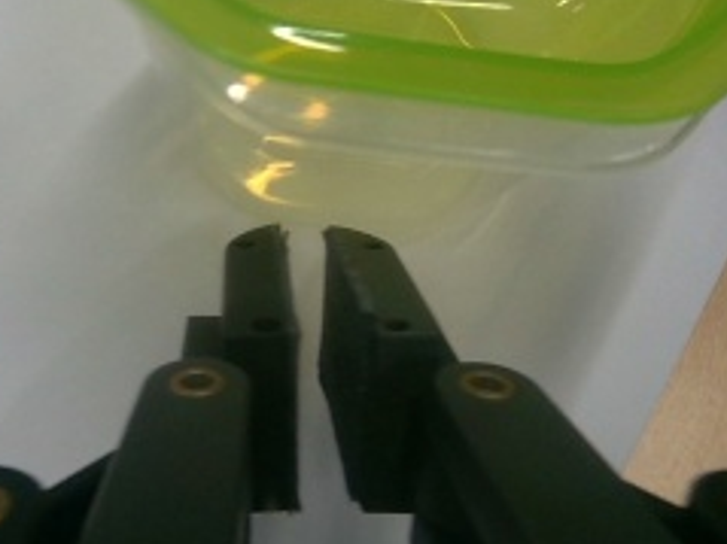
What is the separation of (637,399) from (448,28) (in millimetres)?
95

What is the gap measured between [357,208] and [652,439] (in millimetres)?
83

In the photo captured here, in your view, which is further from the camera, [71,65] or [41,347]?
[71,65]

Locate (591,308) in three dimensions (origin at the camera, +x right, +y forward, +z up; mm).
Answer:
(46, 143, -8)

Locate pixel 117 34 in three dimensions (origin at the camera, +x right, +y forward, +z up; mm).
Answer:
(-55, 144, 54)

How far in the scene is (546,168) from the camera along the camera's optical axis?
0.508 ft

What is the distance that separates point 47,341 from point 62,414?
1.4 centimetres

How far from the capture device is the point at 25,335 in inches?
4.41

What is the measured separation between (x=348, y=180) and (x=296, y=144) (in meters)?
0.013

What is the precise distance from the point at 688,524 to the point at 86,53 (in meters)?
0.138

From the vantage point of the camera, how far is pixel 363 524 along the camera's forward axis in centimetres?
11.4

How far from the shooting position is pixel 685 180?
16.3 cm

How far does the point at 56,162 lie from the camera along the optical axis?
0.128 metres

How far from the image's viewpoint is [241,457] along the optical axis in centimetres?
6.4

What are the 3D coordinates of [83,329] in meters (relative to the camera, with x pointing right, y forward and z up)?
(-0.051, 0.115, -0.011)

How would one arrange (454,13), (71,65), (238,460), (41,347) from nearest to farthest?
1. (238,460)
2. (41,347)
3. (71,65)
4. (454,13)

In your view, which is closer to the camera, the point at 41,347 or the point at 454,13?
the point at 41,347

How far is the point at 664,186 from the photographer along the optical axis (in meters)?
0.161

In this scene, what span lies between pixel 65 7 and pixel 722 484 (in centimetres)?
15.0

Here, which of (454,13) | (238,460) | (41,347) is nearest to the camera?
(238,460)

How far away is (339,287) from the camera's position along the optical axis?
10.0 centimetres

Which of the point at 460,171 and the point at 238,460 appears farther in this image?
the point at 460,171

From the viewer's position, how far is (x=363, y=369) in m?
0.084
